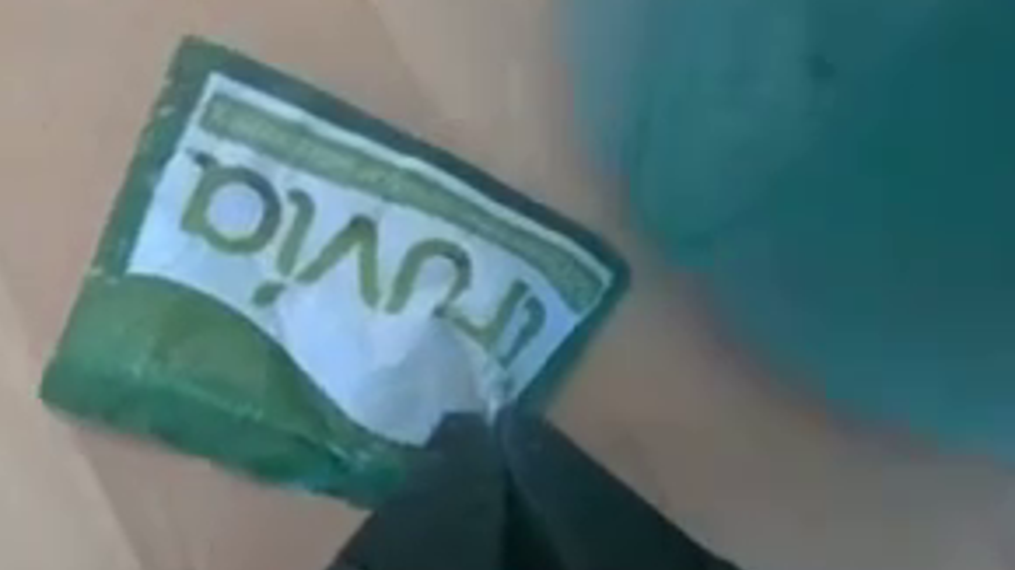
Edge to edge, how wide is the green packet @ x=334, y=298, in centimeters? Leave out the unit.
4.7
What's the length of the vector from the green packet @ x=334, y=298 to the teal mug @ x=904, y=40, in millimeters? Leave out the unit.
60
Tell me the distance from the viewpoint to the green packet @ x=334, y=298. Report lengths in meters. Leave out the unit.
0.112
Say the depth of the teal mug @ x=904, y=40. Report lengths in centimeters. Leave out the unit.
6.6
